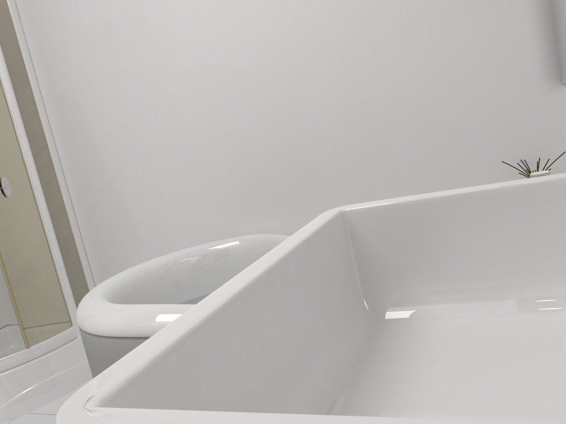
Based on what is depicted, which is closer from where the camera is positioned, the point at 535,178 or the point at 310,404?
the point at 310,404

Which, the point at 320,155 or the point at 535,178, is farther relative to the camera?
the point at 320,155

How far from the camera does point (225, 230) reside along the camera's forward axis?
8.18 feet

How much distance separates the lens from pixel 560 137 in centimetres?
185

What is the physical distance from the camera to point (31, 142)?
262cm

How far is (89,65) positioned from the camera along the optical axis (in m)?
2.59

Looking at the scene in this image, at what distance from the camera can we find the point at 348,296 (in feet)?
2.66

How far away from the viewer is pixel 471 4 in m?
1.86

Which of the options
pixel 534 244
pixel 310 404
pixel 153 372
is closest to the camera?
pixel 153 372

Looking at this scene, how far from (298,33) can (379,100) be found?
46 centimetres

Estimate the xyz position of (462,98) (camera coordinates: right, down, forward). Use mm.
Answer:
(711, -450, 1943)

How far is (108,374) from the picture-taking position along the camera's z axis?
0.36 m

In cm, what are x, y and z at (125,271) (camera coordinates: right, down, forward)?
(-67, 26, 210)

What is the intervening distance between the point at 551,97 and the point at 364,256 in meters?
1.40

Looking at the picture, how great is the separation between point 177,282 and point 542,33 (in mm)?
1789

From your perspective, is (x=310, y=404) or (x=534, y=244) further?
(x=534, y=244)

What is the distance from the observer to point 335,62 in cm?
210

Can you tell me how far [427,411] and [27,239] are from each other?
2466mm

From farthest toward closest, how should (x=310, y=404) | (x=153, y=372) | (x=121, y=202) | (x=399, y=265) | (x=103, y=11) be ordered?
1. (x=121, y=202)
2. (x=103, y=11)
3. (x=399, y=265)
4. (x=310, y=404)
5. (x=153, y=372)

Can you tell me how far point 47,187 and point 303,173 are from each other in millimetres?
1445

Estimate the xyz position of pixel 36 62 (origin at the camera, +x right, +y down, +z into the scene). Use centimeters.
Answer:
(-137, -83, 272)

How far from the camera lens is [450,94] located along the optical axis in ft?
6.42

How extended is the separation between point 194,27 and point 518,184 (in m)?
1.94
